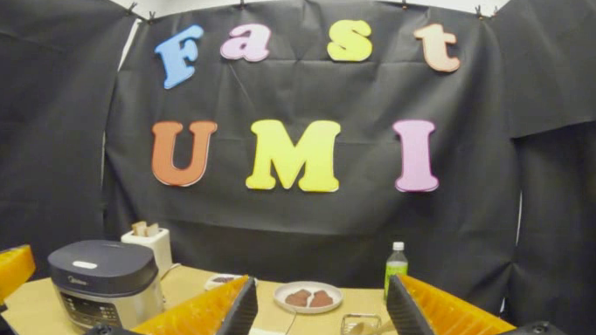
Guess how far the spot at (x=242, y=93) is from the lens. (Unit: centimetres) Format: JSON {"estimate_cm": 115.7}
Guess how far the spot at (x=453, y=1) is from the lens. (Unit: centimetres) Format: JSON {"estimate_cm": 112.4}
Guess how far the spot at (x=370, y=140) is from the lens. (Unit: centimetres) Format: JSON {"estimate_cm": 104.1}
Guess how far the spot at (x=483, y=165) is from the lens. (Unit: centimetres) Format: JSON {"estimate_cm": 91.2}
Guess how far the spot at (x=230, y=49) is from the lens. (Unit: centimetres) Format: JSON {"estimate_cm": 118.8}
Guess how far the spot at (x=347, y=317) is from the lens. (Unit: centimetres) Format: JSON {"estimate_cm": 49.7}
